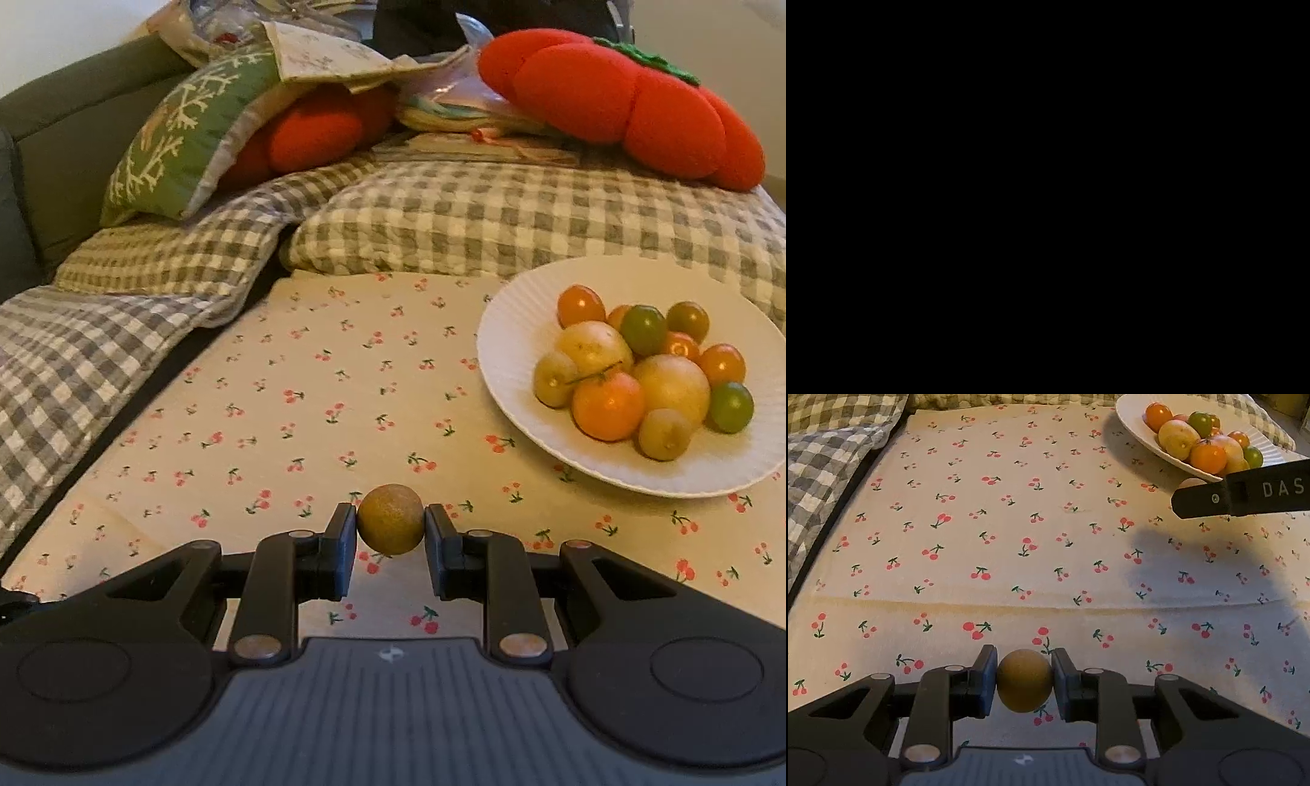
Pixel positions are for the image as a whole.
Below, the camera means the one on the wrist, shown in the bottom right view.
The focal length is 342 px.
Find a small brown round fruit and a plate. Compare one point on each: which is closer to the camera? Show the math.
Small brown round fruit: pixel (1025, 679), depth ≈ 12.5 cm
Plate: pixel (1129, 415), depth ≈ 33.2 cm
Depths: 12.5 < 33.2
Closer to the camera: small brown round fruit
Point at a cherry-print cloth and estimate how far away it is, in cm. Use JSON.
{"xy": [1015, 520], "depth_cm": 27.1}
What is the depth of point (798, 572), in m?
0.21
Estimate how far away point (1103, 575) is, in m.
0.24
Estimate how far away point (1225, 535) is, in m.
0.27
